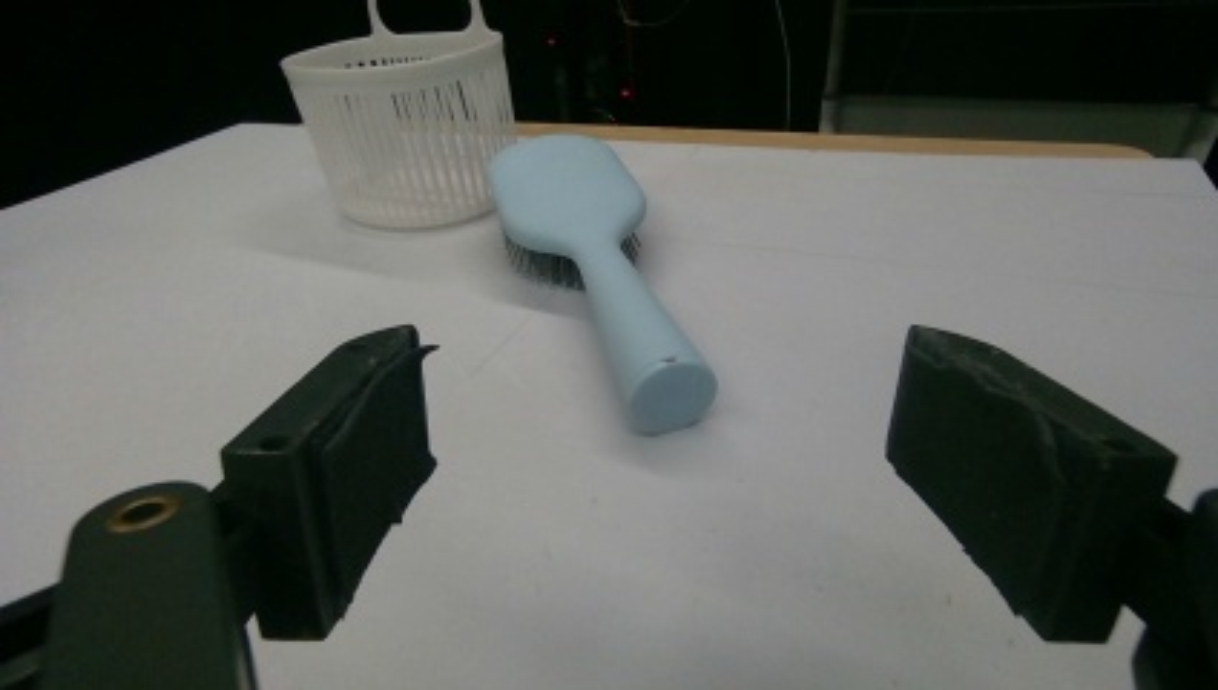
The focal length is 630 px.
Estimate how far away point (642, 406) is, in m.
0.202
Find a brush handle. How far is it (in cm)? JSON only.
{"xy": [665, 380], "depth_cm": 19.9}
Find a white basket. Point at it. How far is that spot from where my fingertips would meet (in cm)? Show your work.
Where the fingertips would meet: at (657, 381), depth ~ 11.2 cm
White basket: at (403, 96), depth ~ 32.8 cm
Ahead = object depth - fingertip depth = 32.8 - 11.2 = 21.6 cm
Right of the fingertips ~ -11.7 cm
Down from the fingertips ~ -13.7 cm
Straight-line distance = sqrt(ahead**2 + right**2 + down**2) = sqrt(21.6**2 + (-11.7)**2 + (-13.7)**2) = 28.1 cm
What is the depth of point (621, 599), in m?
0.166
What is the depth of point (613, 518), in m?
0.188
